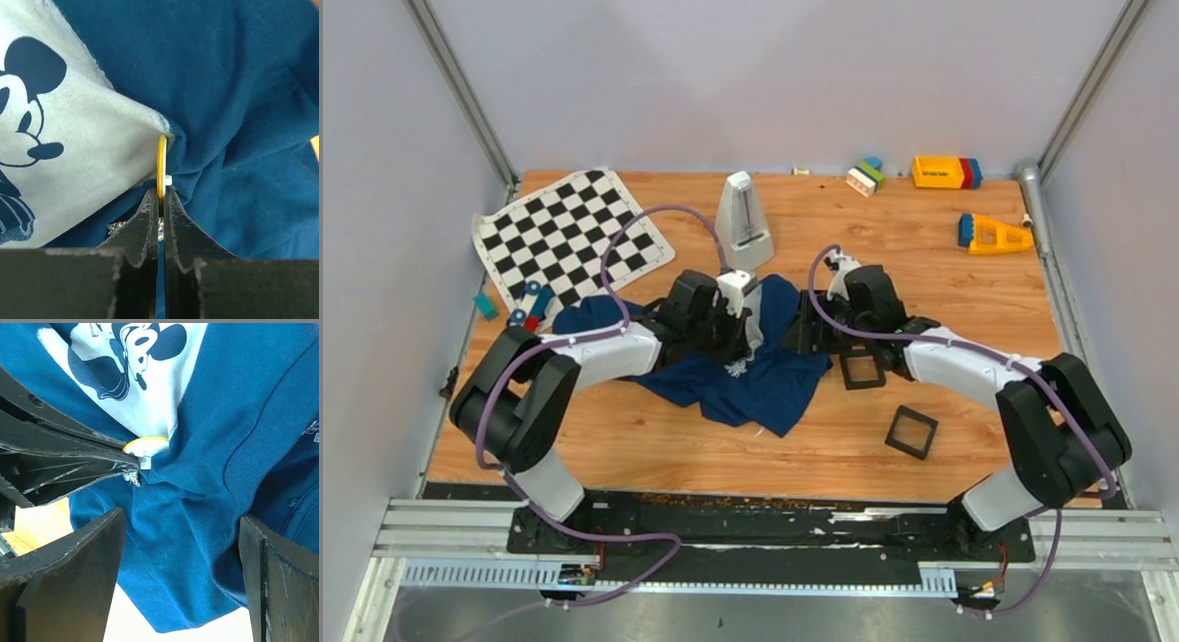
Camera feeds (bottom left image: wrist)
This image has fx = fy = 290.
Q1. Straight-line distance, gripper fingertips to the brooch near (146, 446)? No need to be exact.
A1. 3 inches.

